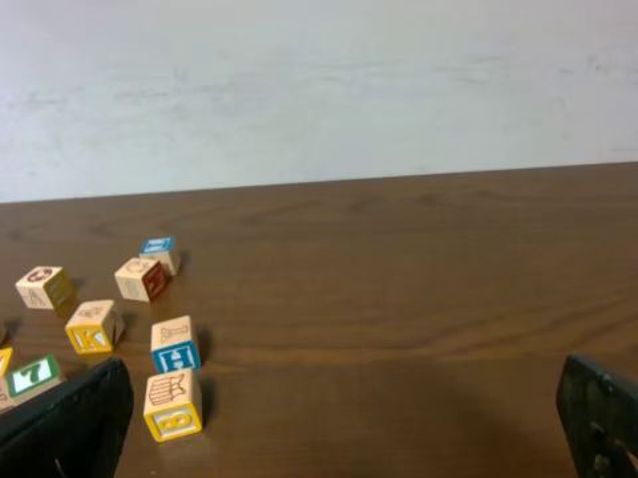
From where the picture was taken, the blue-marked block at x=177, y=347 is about 318 millimeters away.
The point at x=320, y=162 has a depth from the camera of 576 millimeters.
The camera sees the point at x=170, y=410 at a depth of 273 millimeters.
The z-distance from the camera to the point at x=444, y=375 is 304 millimeters.
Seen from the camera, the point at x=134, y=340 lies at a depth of 368 millimeters.
